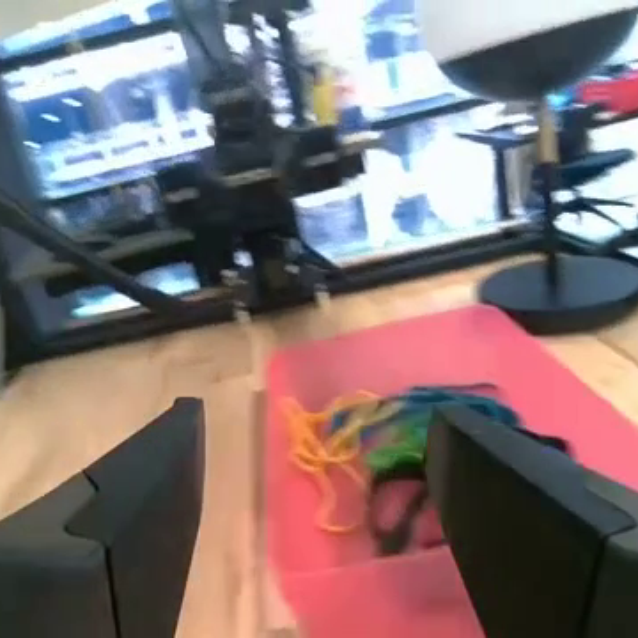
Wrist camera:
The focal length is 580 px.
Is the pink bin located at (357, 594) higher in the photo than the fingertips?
no
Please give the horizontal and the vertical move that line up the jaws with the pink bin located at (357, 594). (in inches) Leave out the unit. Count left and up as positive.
[-1.0, -5.3]
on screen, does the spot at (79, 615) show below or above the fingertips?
below
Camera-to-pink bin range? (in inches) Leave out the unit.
9.3
